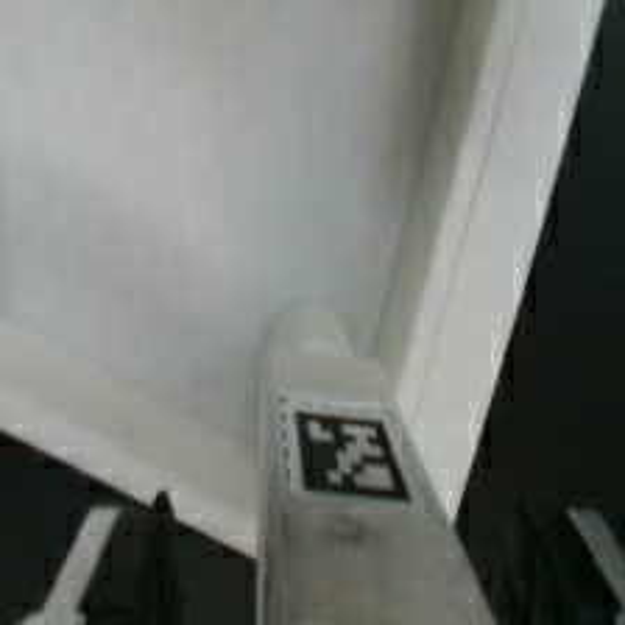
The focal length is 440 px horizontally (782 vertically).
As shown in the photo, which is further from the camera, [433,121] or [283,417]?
[433,121]

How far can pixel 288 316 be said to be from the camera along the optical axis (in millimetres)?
141

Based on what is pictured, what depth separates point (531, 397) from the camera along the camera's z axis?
16.2cm

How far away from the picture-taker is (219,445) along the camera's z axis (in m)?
0.143

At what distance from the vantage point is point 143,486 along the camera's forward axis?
12.1 cm

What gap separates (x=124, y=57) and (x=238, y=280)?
0.160 ft

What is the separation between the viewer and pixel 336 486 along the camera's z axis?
0.259 feet

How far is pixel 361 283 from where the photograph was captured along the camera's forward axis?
14.6 cm

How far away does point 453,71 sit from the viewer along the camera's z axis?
5.24 inches

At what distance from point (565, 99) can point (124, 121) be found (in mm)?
123

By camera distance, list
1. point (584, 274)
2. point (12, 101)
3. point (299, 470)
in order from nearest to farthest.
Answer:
1. point (299, 470)
2. point (12, 101)
3. point (584, 274)

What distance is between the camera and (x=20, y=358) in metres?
0.123

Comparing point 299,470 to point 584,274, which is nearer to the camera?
point 299,470

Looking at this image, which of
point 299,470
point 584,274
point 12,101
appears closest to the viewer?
point 299,470

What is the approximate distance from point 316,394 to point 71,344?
84mm

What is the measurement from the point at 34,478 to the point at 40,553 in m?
0.016

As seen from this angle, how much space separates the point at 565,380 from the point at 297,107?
0.113 metres

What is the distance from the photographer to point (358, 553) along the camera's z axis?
0.224ft

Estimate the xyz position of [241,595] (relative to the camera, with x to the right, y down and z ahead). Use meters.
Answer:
(-0.028, 0.059, 0.161)

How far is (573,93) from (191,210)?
0.109 meters

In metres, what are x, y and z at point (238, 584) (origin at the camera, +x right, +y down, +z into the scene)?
(-0.028, 0.056, 0.160)

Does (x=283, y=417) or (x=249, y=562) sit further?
(x=249, y=562)

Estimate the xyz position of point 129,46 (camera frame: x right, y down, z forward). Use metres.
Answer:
(-0.054, -0.042, 0.127)
